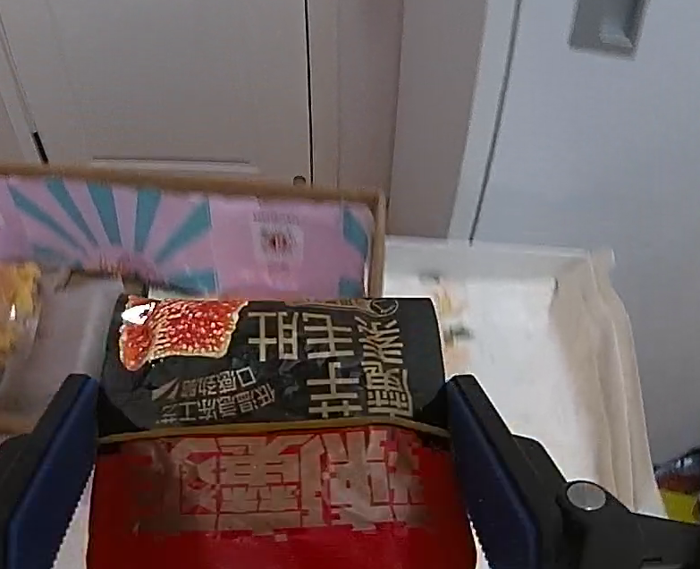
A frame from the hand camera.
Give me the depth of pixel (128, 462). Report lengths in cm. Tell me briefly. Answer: Approximately 9.9 cm.
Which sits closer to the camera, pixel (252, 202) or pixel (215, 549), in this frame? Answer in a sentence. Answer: Pixel (215, 549) is the nearer one.
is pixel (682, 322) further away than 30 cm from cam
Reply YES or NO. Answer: YES
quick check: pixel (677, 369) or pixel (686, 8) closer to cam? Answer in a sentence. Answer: That would be pixel (686, 8).
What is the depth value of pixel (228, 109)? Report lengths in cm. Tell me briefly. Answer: Close to 121.4 cm.
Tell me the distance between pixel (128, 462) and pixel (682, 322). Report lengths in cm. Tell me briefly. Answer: Best guess: 54.6 cm.
